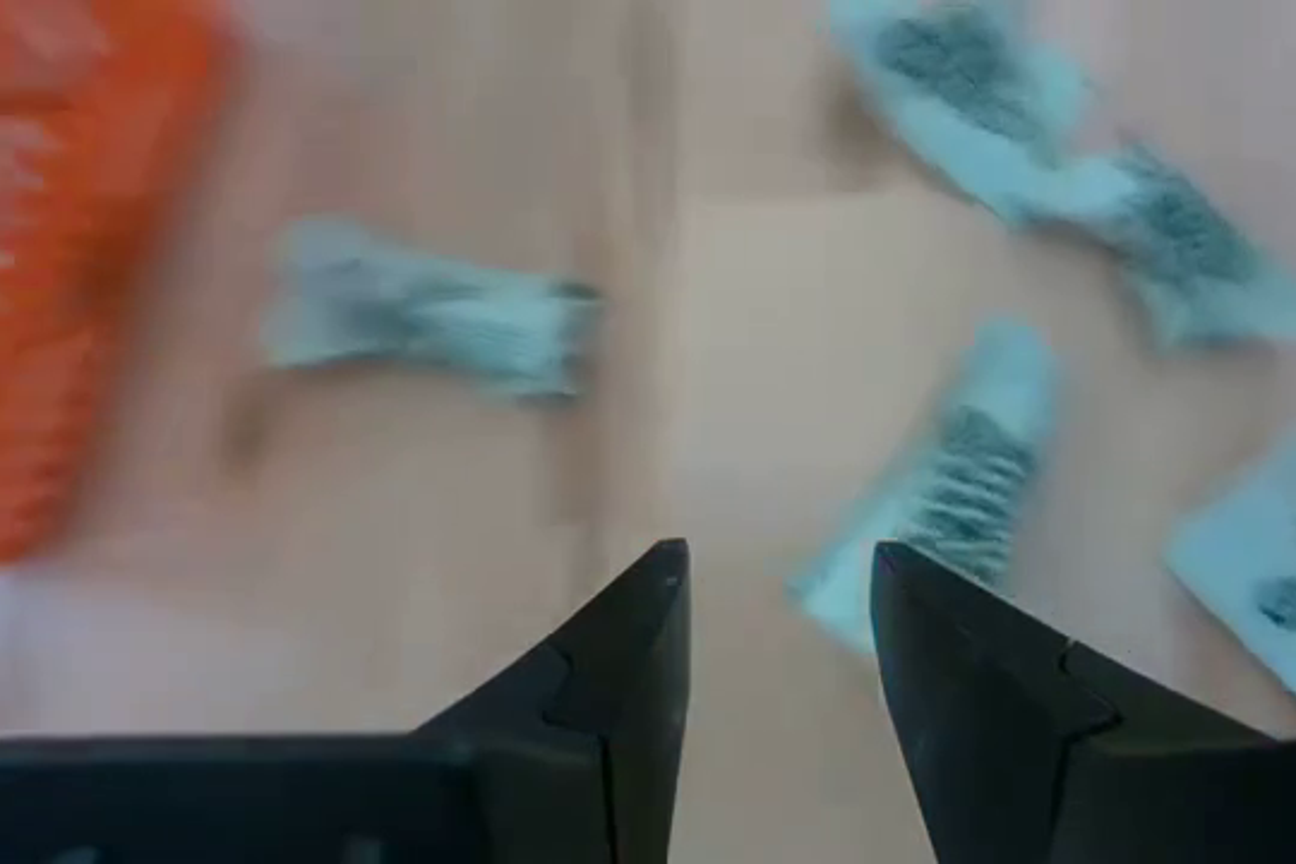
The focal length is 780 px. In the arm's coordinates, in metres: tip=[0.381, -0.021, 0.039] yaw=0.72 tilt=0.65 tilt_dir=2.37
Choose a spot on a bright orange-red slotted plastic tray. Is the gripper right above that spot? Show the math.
Bright orange-red slotted plastic tray: at (78, 80)
Where the gripper would land: (780, 596)
Offset right in the picture ≈ -0.118 m
Offset up in the picture ≈ 0.085 m
Picture right, in the arm's axes = (cos(yaw), sin(yaw)) = (cos(0.72), sin(0.72)) = (0.752, 0.659)
Picture up, in the arm's axes = (-sin(yaw), cos(yaw)) = (-0.659, 0.752)
Move = offset right × picture right + offset up × picture up = -0.118 × (0.752, 0.659) + 0.085 × (-0.659, 0.752) = (-0.145, -0.014) m
New position = tip + move = (0.381, -0.021) + (-0.145, -0.014) = (0.236, -0.035) m
Distance to move = √((-0.145)² + (-0.014)²) = 0.146 m
Lined up (within 0.02 m)? 0.146 ≥ 0.02, so no
